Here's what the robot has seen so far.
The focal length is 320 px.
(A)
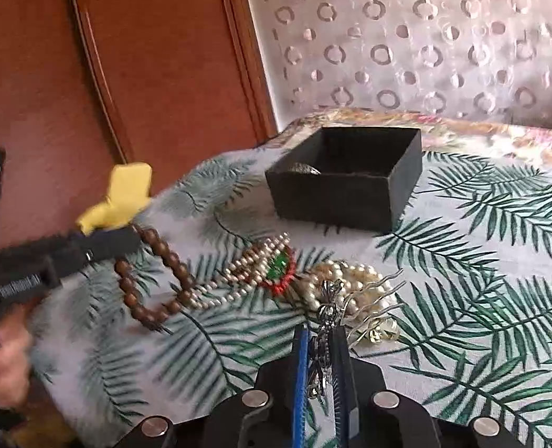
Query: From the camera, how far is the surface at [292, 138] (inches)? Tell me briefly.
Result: Close to 52.5 in.
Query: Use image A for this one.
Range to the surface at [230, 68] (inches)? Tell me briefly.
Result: I'd say 51.3 in.
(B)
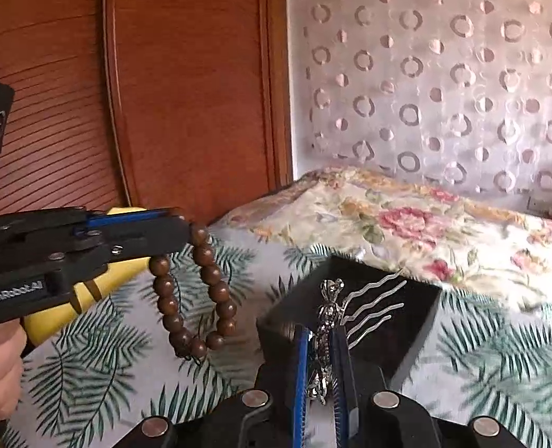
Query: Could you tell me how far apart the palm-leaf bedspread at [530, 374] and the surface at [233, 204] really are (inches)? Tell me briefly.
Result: Straight line: 48.0 in.
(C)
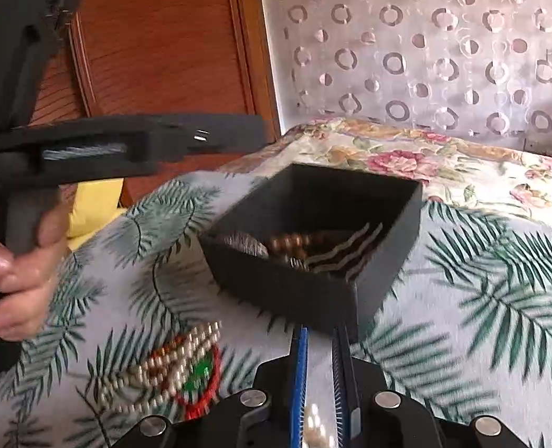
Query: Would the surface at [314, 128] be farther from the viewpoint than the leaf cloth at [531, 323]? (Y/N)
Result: Y
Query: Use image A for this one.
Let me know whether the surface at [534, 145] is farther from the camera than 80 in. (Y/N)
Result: N
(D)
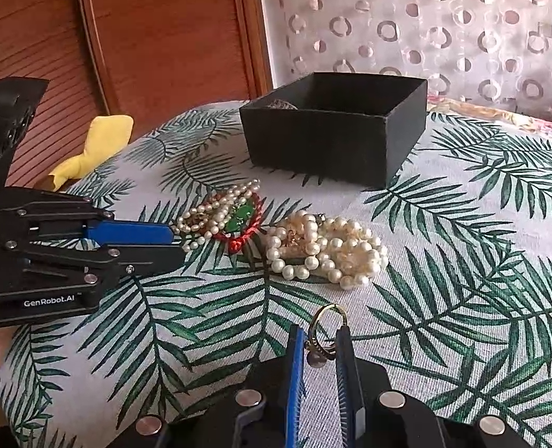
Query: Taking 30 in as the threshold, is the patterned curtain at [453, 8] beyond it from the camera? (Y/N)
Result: Y
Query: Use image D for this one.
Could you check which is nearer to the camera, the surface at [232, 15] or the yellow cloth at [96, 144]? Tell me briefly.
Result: The yellow cloth at [96, 144].
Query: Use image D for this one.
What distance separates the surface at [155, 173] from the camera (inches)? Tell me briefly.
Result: About 13.1 in.
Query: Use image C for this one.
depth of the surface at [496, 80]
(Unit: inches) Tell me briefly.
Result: Roughly 56.1 in from the viewpoint.
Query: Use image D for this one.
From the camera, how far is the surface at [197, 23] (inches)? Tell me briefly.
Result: I'd estimate 40.9 in.
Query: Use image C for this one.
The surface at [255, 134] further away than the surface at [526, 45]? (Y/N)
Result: N
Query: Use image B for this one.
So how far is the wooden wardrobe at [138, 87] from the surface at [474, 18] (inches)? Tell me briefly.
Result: About 71.3 in.
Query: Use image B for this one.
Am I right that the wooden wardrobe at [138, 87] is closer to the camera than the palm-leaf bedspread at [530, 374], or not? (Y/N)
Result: N
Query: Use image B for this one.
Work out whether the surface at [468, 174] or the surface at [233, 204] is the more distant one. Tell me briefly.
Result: The surface at [468, 174] is more distant.
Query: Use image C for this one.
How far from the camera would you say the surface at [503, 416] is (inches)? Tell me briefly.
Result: The camera is 4.7 in from the surface at [503, 416].
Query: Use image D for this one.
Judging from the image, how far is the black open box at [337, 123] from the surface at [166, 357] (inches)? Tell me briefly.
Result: About 7.1 in apart.
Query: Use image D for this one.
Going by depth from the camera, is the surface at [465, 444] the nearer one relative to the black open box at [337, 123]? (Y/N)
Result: Y
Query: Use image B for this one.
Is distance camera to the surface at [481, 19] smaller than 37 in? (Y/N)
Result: N
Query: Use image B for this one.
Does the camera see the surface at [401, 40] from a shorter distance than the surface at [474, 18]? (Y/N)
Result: N
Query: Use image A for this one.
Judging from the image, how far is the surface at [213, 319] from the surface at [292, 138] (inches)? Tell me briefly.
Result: About 46.2 in.
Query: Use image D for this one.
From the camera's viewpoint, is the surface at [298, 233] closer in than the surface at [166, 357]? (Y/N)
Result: N
